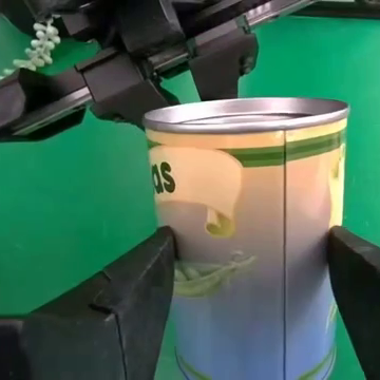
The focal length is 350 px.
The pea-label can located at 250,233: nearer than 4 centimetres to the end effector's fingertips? yes
